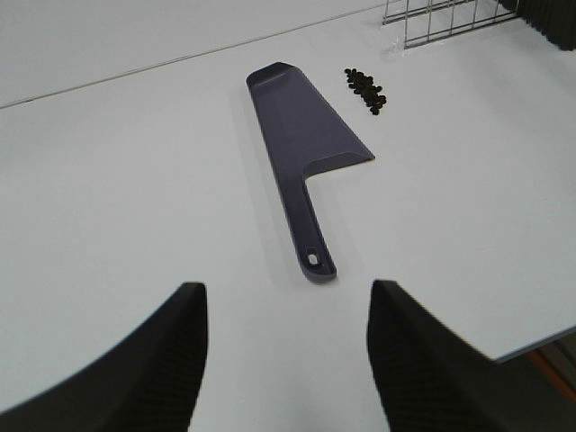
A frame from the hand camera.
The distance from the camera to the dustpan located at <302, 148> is 52.6 cm.
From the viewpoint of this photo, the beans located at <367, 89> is 59.1 cm away.
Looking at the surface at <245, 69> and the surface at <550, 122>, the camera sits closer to the surface at <550, 122>.
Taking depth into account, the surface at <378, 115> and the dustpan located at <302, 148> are 11.1 cm apart.
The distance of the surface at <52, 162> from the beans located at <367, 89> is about 41.6 cm.
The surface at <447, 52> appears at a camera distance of 63.1 cm.
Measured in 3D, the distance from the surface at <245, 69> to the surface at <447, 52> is 29.0 cm.
